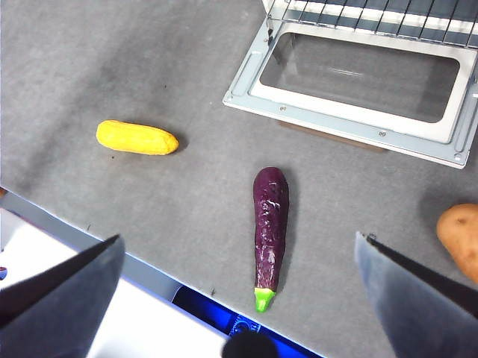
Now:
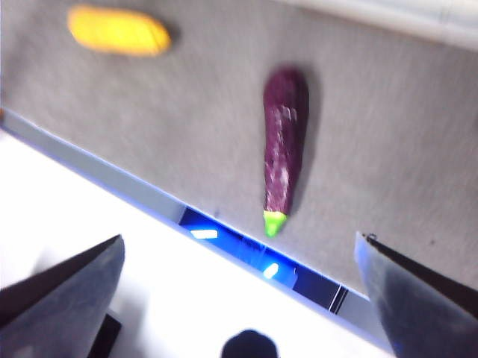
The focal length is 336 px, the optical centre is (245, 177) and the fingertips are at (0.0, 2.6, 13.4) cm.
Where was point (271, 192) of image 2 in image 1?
[261, 271]
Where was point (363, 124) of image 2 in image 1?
[332, 214]
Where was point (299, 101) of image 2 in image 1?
[282, 193]
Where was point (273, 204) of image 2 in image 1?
[263, 282]
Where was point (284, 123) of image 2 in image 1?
[270, 212]
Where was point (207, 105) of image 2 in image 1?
[206, 197]
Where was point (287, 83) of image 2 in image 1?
[272, 178]
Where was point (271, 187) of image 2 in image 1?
[261, 267]
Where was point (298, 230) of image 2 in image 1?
[284, 306]
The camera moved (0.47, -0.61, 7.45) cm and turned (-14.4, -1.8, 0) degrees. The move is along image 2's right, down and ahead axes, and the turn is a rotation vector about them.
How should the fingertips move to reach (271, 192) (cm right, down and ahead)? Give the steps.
Same point in image 1: (261, 271)
Lens distortion: small
With the camera's turn undone = (261, 271) rotated by (14.4, 1.8, 0) degrees = (271, 184)
Disparity in y = 184 - 192 = -8 px, too small to triangulate
Depth ≈ 31.8 cm
Right of the camera = (x - centre x) * depth / focal length = (271 - 245) * 31.8 / 336 = 2.5 cm
Down from the camera = (y - centre y) * depth / focal length = (192 - 177) * 31.8 / 336 = 1.4 cm
Offset = (right, down, depth) - fingertips = (2.5, 1.4, 31.8) - (0.0, 2.6, 13.4) = (2.5, -1.2, 18.4) cm
Would the fingertips close on that exact spot? no
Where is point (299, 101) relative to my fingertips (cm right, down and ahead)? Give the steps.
Same point in image 1: (282, 193)
Lens distortion: small, but the parallax is too slight for a reliable depth
Depth ≈ 31.3 cm
Right of the camera = (x - centre x) * depth / focal length = (299 - 245) * 31.3 / 336 = 5.0 cm
Down from the camera = (y - centre y) * depth / focal length = (101 - 177) * 31.3 / 336 = -7.1 cm
Offset = (right, down, depth) - fingertips = (5.0, -7.1, 31.3) - (0.0, 2.6, 13.4) = (5.0, -9.7, 17.9) cm
Would the fingertips close on that exact spot? no
